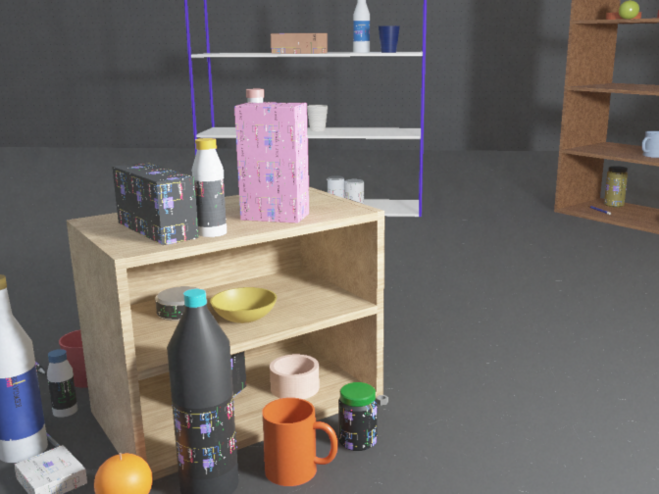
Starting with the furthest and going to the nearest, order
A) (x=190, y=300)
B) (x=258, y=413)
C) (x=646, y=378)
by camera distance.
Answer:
(x=646, y=378) > (x=258, y=413) > (x=190, y=300)

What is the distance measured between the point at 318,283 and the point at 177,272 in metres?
0.269

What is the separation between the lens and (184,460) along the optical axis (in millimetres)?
995

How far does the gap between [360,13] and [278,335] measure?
175.6cm

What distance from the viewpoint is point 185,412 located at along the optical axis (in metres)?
0.967

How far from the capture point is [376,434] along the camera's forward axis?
3.720 ft

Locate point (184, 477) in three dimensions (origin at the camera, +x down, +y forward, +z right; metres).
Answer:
(0.336, 1.007, -0.210)

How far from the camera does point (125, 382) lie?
39.99 inches

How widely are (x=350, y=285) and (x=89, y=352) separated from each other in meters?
0.474

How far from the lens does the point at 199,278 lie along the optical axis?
131.8cm

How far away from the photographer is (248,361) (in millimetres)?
1414

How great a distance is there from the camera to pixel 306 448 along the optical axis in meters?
1.034

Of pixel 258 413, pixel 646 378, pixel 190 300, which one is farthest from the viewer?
pixel 646 378

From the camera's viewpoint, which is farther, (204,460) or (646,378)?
(646,378)

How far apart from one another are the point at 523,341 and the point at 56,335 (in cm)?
105.6

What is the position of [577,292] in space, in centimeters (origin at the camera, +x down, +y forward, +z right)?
(12.0, 179.5, 65.0)

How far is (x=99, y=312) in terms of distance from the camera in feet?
3.518

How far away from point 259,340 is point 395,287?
800 millimetres

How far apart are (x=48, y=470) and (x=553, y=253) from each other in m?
1.583

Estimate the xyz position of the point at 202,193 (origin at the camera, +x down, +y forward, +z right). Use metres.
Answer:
(-0.080, 1.030, -0.189)

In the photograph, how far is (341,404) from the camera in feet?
3.655

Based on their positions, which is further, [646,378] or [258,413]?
[646,378]
